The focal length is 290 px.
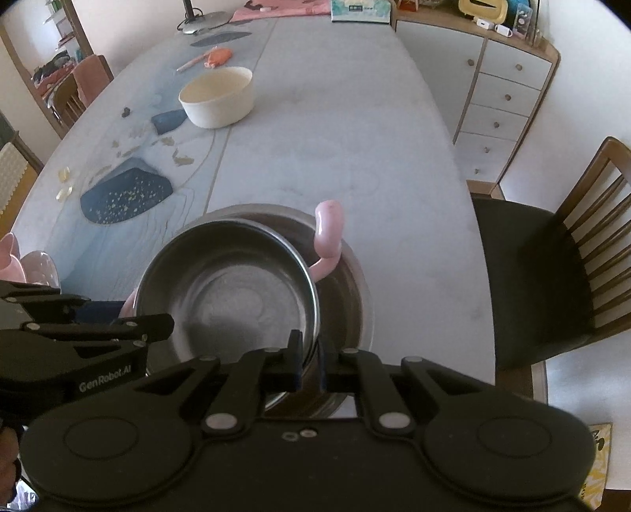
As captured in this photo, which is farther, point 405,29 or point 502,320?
point 405,29

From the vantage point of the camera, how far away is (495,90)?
0.74 meters

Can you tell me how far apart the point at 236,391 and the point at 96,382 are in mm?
72

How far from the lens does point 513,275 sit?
582mm

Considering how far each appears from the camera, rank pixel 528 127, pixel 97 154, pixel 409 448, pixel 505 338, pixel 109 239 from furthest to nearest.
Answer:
pixel 528 127 → pixel 505 338 → pixel 97 154 → pixel 109 239 → pixel 409 448

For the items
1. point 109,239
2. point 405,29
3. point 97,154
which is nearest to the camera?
point 109,239

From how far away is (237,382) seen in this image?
7.4 cm

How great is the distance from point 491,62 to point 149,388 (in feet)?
3.64

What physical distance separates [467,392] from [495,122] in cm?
119.8

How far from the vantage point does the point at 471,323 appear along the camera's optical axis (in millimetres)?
242

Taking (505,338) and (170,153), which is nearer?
(170,153)

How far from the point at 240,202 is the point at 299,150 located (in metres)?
0.10

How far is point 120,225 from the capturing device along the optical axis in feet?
1.06

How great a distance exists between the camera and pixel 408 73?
44.4 cm

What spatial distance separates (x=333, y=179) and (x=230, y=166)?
133 millimetres

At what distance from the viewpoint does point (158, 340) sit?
0.15m

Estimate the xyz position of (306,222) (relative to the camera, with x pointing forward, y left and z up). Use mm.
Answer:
(199, 2, 31)

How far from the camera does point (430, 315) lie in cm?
25.0

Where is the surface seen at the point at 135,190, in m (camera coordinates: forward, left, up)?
(0.350, 0.244, 0.110)

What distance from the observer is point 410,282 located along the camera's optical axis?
10.44 inches

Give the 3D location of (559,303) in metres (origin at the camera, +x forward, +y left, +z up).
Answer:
(0.542, -0.634, -0.090)

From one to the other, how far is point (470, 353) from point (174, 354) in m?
0.24

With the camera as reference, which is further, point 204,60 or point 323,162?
point 204,60
